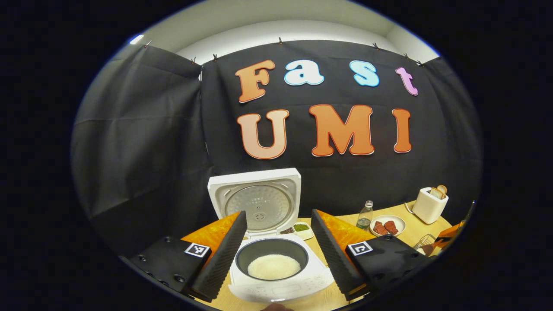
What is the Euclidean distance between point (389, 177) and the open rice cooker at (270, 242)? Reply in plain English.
~69.4 cm
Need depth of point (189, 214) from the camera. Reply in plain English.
Roughly 67.2 cm.
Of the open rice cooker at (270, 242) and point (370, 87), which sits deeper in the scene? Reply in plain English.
I think point (370, 87).
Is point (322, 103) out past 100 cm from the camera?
no
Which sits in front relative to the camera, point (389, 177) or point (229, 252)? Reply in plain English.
Point (229, 252) is in front.
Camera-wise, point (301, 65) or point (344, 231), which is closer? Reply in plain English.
Point (344, 231).
